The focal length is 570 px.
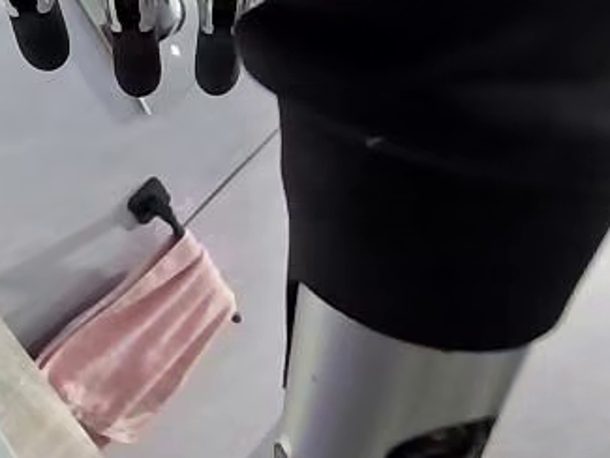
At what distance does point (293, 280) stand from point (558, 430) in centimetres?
118.8

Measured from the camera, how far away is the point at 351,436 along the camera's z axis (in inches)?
3.54

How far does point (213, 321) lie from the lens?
103.7 centimetres

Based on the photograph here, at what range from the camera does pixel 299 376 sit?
3.64 inches

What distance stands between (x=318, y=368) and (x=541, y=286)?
3.3cm

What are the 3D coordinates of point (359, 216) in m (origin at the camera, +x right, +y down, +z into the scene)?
(0.007, -0.002, 0.071)

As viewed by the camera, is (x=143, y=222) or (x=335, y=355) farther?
(x=143, y=222)

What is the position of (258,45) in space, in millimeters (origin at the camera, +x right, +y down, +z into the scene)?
(-6, -22, 66)

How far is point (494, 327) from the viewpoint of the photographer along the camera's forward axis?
77mm

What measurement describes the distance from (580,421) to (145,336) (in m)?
0.795

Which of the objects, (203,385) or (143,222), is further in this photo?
(203,385)

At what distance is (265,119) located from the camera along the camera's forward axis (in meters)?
0.863

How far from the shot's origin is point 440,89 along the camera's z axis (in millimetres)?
58

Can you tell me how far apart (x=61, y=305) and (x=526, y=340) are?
738mm

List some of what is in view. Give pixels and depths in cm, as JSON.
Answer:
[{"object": "pink towel", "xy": [141, 336], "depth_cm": 88.8}]

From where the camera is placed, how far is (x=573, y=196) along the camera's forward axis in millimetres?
67

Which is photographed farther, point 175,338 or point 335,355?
point 175,338

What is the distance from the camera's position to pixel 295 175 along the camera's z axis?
76mm
